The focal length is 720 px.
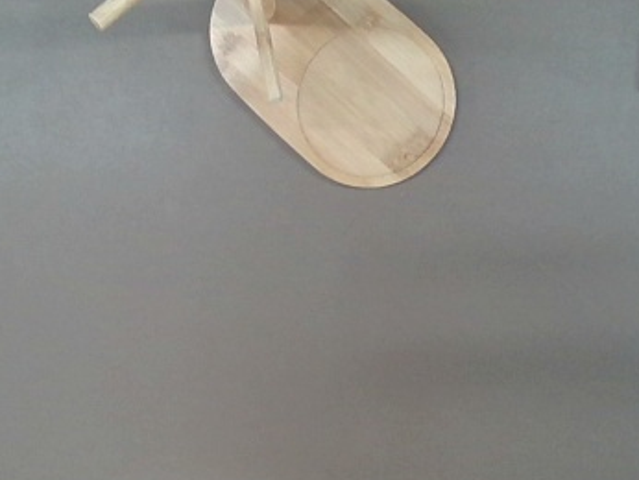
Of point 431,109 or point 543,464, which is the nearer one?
point 431,109

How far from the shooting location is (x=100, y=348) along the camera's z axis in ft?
2.035

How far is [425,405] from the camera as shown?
63.5cm

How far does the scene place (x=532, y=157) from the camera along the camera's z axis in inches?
24.22

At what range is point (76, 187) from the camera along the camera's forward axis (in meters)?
0.605

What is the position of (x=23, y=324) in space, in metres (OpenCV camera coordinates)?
(-0.264, 0.075, 0.616)

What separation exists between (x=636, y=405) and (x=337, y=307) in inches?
11.03

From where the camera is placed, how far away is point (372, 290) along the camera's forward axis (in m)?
0.622

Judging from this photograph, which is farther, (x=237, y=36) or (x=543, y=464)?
(x=543, y=464)

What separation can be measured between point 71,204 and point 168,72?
0.456 feet

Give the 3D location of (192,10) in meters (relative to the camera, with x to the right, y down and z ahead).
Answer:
(-0.104, -0.186, 0.595)

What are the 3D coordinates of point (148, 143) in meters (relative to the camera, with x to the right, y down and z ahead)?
(-0.144, -0.081, 0.604)

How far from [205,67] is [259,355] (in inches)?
9.79

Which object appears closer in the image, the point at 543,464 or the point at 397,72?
the point at 397,72

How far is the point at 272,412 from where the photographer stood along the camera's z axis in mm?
631

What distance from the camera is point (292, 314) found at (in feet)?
2.043

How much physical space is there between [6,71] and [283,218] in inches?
10.34

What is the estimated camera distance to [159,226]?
2.005ft

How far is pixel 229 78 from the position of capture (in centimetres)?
59.1

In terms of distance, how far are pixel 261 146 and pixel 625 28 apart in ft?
1.011

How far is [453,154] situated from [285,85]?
150 millimetres
